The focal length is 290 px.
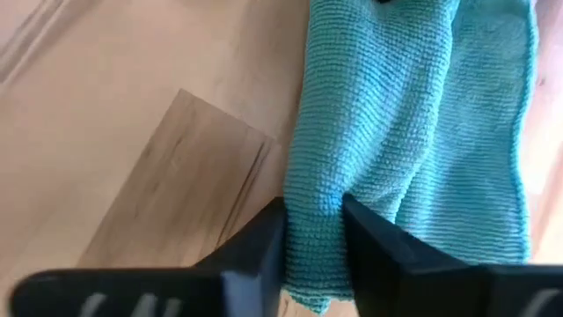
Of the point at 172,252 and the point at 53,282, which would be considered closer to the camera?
the point at 53,282

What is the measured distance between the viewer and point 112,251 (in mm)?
84

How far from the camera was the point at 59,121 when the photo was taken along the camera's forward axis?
0.267ft

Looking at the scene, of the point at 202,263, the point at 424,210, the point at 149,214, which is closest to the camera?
the point at 202,263

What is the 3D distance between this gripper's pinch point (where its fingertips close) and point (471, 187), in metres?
0.072

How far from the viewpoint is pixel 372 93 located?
103 mm

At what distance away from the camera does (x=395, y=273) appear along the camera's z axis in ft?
0.202

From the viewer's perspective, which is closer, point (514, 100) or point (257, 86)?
point (257, 86)

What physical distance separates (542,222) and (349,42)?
128mm

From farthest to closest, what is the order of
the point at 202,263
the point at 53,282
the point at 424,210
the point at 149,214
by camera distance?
the point at 424,210 → the point at 149,214 → the point at 202,263 → the point at 53,282

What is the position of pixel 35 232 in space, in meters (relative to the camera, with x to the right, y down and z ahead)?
(-0.069, 0.020, 0.079)

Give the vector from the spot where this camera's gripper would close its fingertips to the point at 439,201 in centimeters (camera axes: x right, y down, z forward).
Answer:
(5.5, -0.1, 1.0)

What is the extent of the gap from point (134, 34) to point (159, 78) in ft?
0.050

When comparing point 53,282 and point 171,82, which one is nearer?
point 53,282

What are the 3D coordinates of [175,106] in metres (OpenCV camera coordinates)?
(-0.034, -0.017, 0.090)

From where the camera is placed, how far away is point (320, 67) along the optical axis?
0.327 feet

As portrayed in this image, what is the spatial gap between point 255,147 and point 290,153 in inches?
0.48

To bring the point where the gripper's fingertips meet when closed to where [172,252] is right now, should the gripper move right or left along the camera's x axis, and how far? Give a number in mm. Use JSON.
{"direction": "left", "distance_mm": 45}

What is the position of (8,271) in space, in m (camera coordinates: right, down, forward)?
(-0.075, 0.031, 0.077)

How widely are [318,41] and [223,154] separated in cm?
5.2

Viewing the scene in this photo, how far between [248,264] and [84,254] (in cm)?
5.6

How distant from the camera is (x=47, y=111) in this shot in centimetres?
8.1

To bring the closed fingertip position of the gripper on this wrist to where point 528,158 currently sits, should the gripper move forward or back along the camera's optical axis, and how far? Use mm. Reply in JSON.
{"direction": "forward", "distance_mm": 25}

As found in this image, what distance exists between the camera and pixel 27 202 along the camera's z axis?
0.079 meters

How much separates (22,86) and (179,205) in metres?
0.054

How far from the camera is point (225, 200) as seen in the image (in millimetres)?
94

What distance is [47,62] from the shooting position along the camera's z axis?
0.081 m
